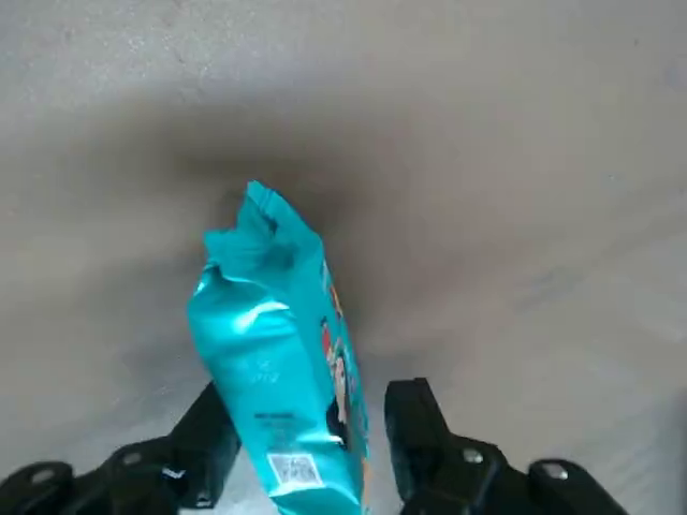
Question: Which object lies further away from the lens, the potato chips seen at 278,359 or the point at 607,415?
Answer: The point at 607,415

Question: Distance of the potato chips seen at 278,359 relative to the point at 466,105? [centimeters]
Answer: 11.4 cm

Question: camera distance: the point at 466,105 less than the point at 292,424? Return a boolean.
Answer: False

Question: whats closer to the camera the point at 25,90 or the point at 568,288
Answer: The point at 25,90

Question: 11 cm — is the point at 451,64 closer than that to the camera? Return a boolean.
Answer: False

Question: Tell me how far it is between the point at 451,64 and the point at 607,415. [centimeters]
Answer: 21.1 cm

